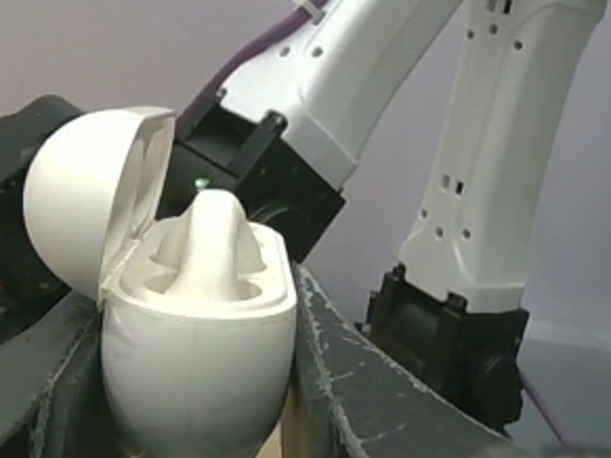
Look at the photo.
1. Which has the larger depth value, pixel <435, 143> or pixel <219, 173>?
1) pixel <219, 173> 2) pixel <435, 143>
2
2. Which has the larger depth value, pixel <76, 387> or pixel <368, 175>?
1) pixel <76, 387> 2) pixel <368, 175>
2
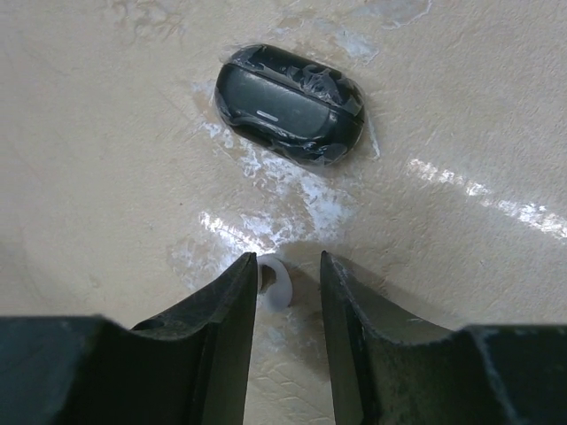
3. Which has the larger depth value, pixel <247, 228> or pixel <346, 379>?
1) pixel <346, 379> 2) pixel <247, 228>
2
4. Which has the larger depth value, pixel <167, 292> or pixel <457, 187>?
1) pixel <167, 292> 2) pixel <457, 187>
1
